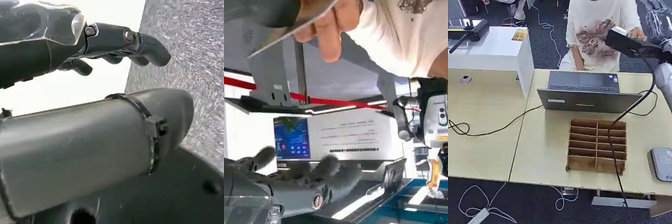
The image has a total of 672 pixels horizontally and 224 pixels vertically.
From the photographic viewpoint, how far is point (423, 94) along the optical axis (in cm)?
176.6

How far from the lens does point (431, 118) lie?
5.524 ft

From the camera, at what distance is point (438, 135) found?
1658mm

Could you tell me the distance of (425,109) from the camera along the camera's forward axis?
1720mm

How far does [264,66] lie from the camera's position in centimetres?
129.3

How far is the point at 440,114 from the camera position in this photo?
1.653 metres
